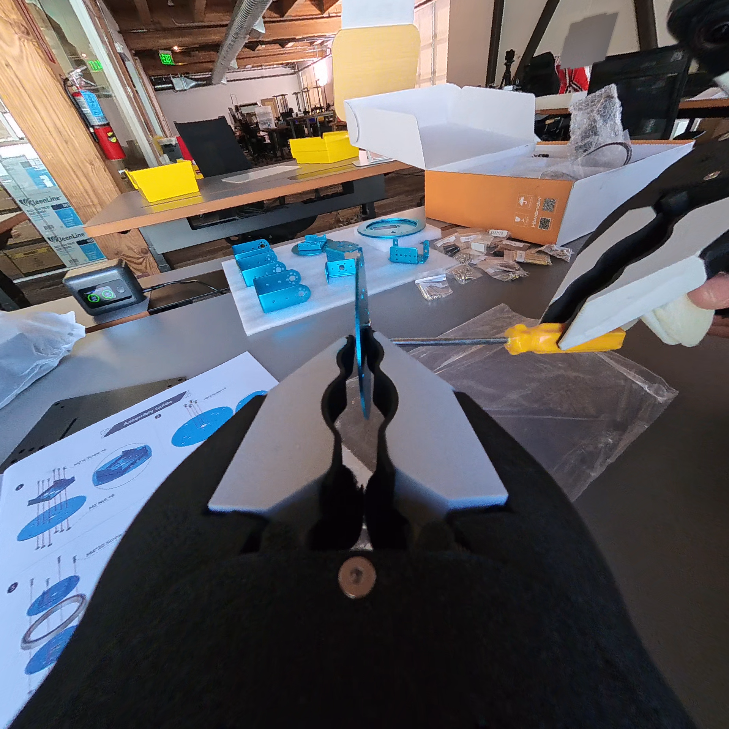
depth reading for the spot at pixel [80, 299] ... 17.0 in.
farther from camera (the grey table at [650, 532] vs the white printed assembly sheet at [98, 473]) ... The white printed assembly sheet.
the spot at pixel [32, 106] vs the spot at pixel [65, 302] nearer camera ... The spot at pixel [65, 302].
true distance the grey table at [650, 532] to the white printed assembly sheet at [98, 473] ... 14.2 in.
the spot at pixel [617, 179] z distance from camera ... 17.4 in.
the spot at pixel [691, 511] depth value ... 6.7 in.
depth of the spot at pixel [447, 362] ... 11.3 in.
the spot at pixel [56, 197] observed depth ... 114.3 in.
